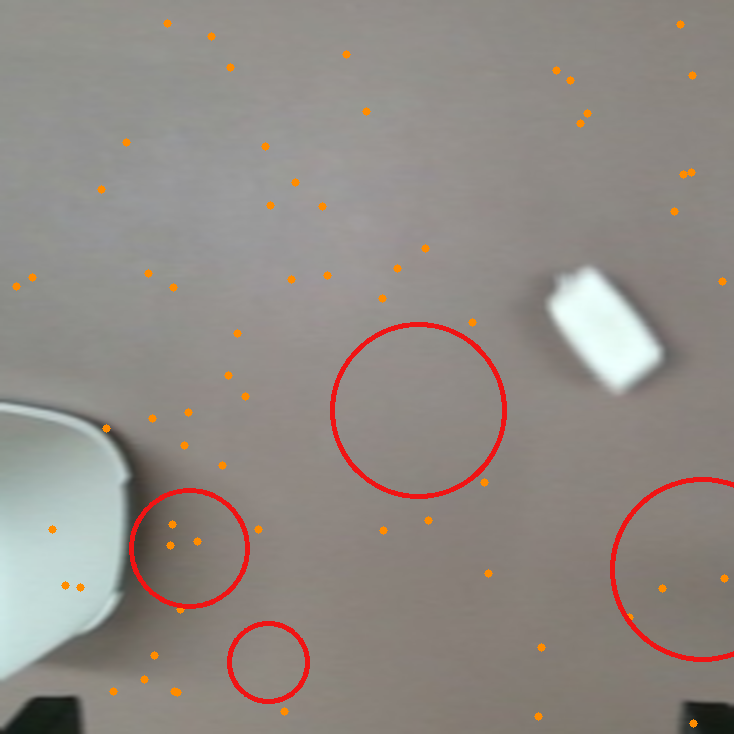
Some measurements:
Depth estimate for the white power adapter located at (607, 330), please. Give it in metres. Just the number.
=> 0.555
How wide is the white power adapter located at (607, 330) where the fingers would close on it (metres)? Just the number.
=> 0.041
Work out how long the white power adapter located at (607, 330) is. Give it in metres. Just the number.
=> 0.075
